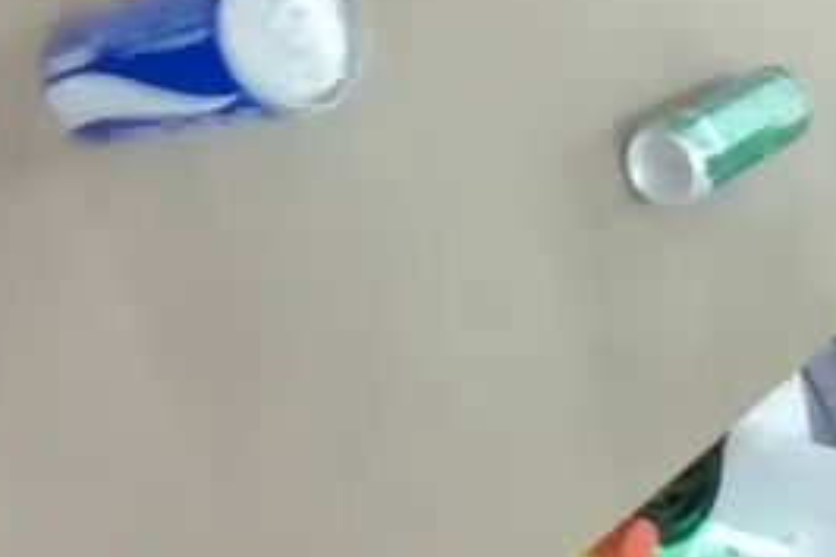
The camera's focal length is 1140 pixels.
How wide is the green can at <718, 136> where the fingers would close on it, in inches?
To fit around the green can at <718, 136>, the fingers should spread 1.9 inches.
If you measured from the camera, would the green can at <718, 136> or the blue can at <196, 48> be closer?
When the green can at <718, 136> and the blue can at <196, 48> are compared by distance to the camera, the closer is the blue can.
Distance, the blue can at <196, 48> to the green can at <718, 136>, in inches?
The straight-line distance between the blue can at <196, 48> and the green can at <718, 136> is 14.5 inches.
